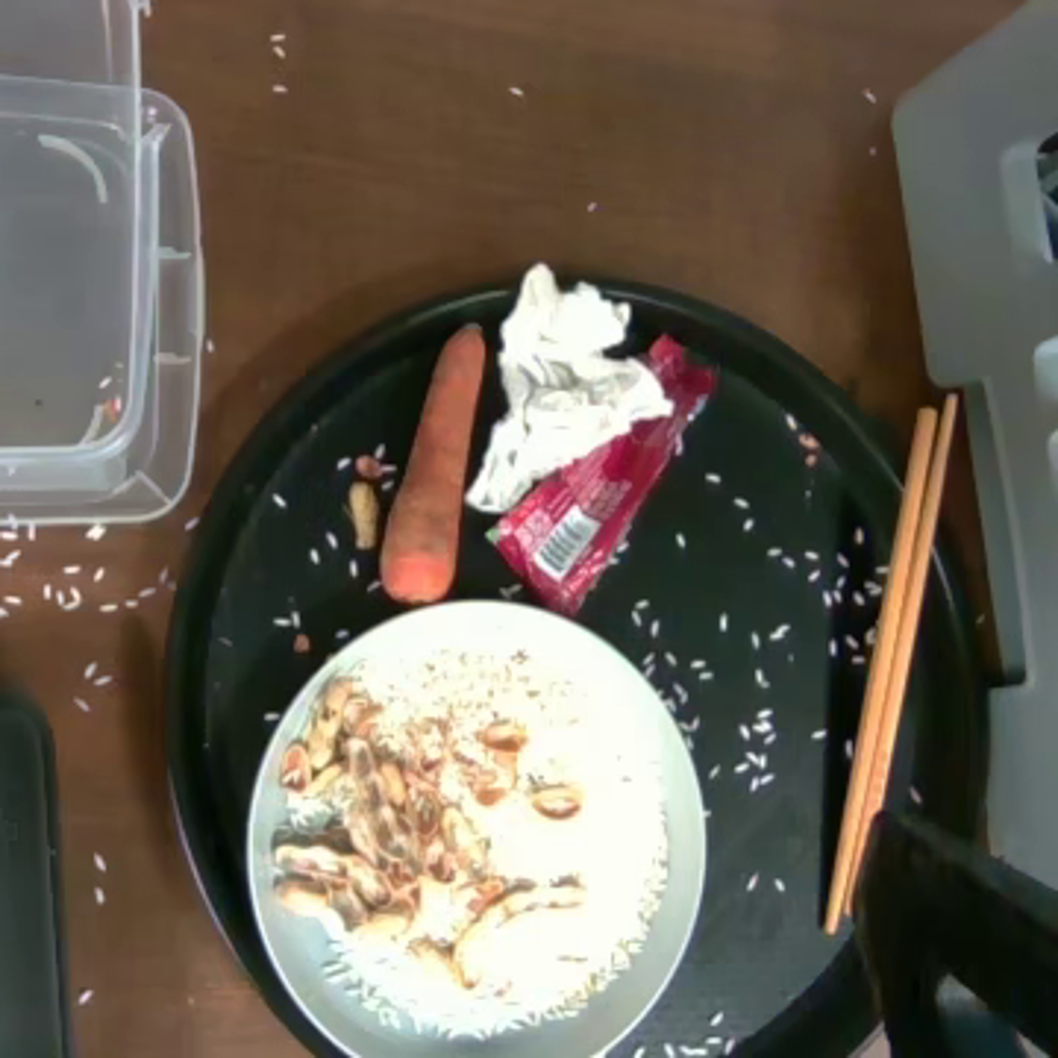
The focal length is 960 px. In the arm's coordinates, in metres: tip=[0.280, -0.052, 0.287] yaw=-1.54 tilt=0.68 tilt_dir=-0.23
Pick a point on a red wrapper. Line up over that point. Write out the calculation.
Red wrapper: at (559, 533)
Spot straight below the gripper: (246, 760)
Error right in the image ≈ 0.130 m
Error up in the image ≈ 0.096 m
Image right, in the arm's axes = (cos(yaw), sin(yaw)) = (cos(-1.54), sin(-1.54)) = (0.031, -1.000)
Image up, in the arm's axes = (-sin(yaw), cos(yaw)) = (1.000, 0.031)
Move = error right × image right + error up × image up = 0.130 × (0.031, -1.000) + 0.096 × (1.000, 0.031) = (0.100, -0.127) m
Target = tip + move = (0.280, -0.052) + (0.100, -0.127) = (0.380, -0.179) m
Distance to move = √(0.100² + (-0.127)²) = 0.162 m
Already lined up (within 0.02 m)? 0.162 ≥ 0.02, so no
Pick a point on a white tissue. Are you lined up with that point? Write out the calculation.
White tissue: at (580, 395)
Spot straight below the gripper: (246, 760)
Error right in the image ≈ 0.134 m
Error up in the image ≈ 0.153 m
Image right, in the arm's axes = (cos(yaw), sin(yaw)) = (cos(-1.54), sin(-1.54)) = (0.031, -1.000)
Image up, in the arm's axes = (-sin(yaw), cos(yaw)) = (1.000, 0.031)
Move = error right × image right + error up × image up = 0.134 × (0.031, -1.000) + 0.153 × (1.000, 0.031) = (0.157, -0.129) m
Target = tip + move = (0.280, -0.052) + (0.157, -0.129) = (0.437, -0.181) m
Distance to move = √(0.157² + (-0.129)²) = 0.203 m
Lined up (within 0.02 m)? 0.203 ≥ 0.02, so no
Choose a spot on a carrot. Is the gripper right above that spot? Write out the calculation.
Carrot: at (421, 524)
Spot straight below the gripper: (246, 760)
Error right in the image ≈ 0.064 m
Error up in the image ≈ 0.093 m
Image right, in the arm's axes = (cos(yaw), sin(yaw)) = (cos(-1.54), sin(-1.54)) = (0.031, -1.000)
Image up, in the arm's axes = (-sin(yaw), cos(yaw)) = (1.000, 0.031)
Move = error right × image right + error up × image up = 0.064 × (0.031, -1.000) + 0.093 × (1.000, 0.031) = (0.095, -0.061) m
Target = tip + move = (0.280, -0.052) + (0.095, -0.061) = (0.375, -0.113) m
Distance to move = √(0.095² + (-0.061)²) = 0.113 m
Lined up (within 0.02 m)? 0.113 ≥ 0.02, so no
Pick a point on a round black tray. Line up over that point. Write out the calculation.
Round black tray: at (768, 988)
Spot straight below the gripper: (246, 760)
Error right in the image ≈ 0.226 m
Error up in the image ≈ -0.097 m
Image right, in the arm's axes = (cos(yaw), sin(yaw)) = (cos(-1.54), sin(-1.54)) = (0.031, -1.000)
Image up, in the arm's axes = (-sin(yaw), cos(yaw)) = (1.000, 0.031)
Move = error right × image right + error up × image up = 0.226 × (0.031, -1.000) + (-0.097) × (1.000, 0.031) = (-0.090, -0.229) m
Target = tip + move = (0.280, -0.052) + (-0.090, -0.229) = (0.190, -0.281) m
Distance to move = √((-0.090)² + (-0.229)²) = 0.246 m
Already lined up (within 0.02 m)? 0.246 ≥ 0.02, so no
